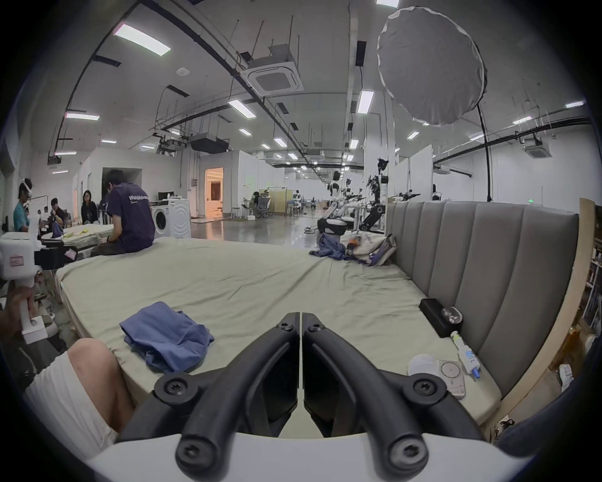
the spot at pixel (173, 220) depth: 8.8 feet
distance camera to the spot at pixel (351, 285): 2.2 feet
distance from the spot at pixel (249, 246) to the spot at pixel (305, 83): 21.4 feet
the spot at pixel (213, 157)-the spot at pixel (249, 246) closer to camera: The spot at pixel (249, 246)
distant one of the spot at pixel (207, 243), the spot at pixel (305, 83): The spot at pixel (305, 83)
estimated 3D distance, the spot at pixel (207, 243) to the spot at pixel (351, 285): 3.5 feet
